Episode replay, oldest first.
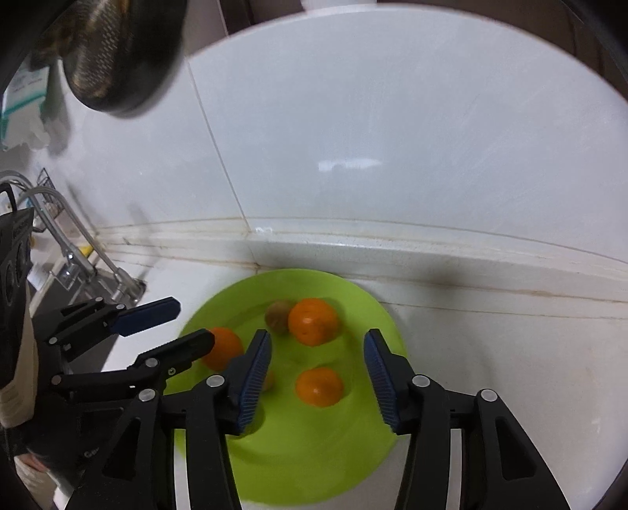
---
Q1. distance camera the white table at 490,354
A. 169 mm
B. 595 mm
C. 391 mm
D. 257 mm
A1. A. 169 mm

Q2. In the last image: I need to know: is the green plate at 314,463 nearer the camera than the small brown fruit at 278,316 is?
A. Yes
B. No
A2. A. Yes

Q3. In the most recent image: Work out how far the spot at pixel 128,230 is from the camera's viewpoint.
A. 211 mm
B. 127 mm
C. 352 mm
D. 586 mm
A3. C. 352 mm

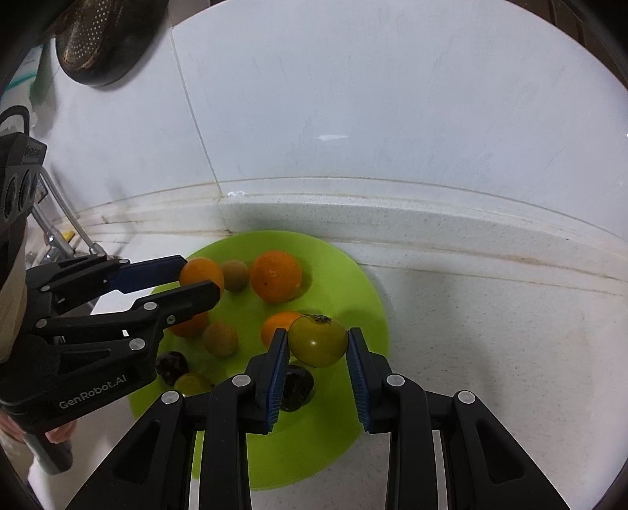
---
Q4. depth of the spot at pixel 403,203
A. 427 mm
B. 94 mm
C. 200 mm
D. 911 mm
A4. C. 200 mm

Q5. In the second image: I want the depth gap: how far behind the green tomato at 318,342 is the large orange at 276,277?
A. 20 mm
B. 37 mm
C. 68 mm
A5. C. 68 mm

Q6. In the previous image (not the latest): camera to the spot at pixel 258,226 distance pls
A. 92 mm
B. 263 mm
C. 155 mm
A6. B. 263 mm

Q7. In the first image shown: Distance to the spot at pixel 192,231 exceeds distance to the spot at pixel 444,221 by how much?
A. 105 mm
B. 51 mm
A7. A. 105 mm

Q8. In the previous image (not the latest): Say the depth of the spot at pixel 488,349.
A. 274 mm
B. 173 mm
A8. B. 173 mm

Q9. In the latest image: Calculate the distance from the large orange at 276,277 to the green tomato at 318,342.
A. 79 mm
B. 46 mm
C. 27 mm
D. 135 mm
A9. A. 79 mm

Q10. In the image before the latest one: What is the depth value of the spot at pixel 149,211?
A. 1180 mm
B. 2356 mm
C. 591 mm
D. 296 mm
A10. D. 296 mm

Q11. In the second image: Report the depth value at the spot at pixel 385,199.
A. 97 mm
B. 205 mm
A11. B. 205 mm

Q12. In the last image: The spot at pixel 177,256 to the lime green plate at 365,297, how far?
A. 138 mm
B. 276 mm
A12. A. 138 mm

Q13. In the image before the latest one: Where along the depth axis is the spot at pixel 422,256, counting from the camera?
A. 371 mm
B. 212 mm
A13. B. 212 mm

